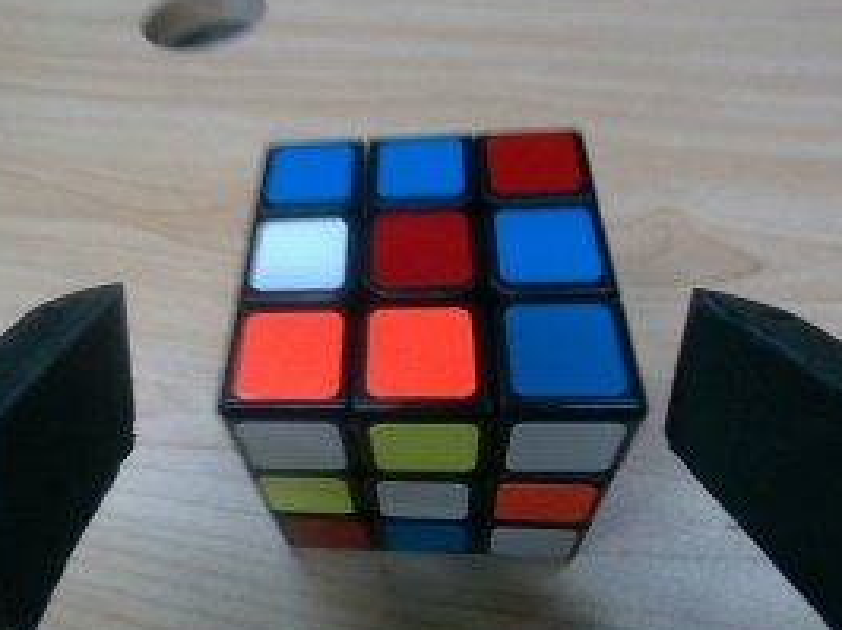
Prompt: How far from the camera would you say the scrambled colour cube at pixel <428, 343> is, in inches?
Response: 3.2 inches

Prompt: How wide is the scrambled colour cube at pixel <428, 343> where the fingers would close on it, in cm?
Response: 5.1 centimeters

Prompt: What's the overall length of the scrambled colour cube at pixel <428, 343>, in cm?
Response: 7.3 centimeters

